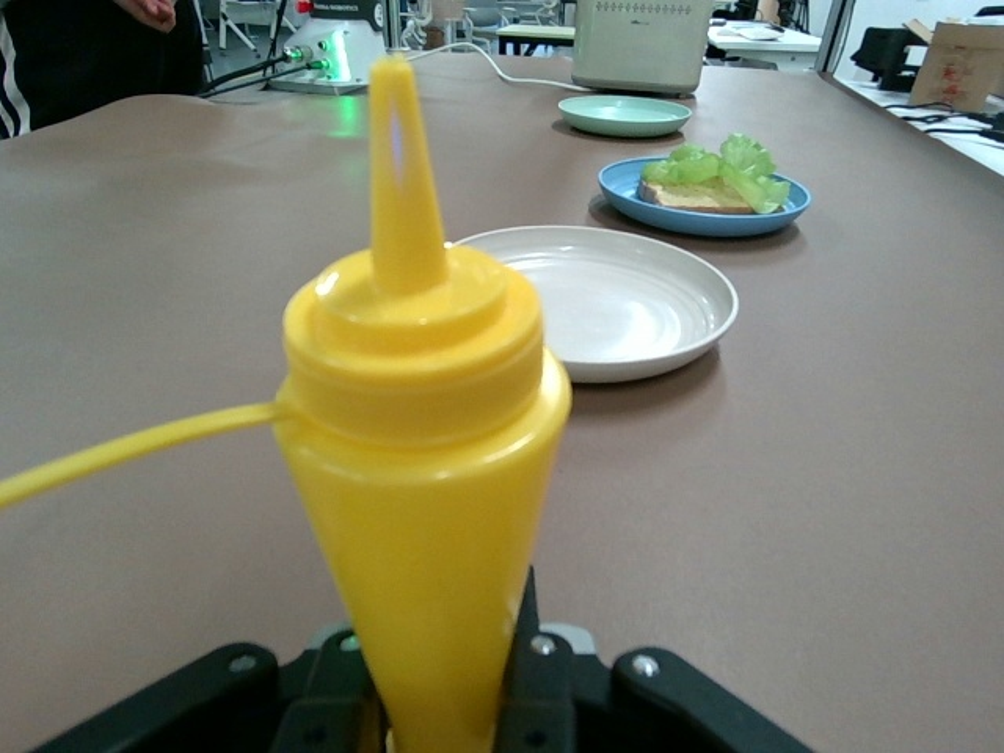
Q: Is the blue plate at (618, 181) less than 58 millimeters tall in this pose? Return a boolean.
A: true
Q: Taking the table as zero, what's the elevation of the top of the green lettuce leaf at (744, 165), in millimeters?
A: Measured up from the table, the highest point of the green lettuce leaf at (744, 165) is at 51 millimeters.
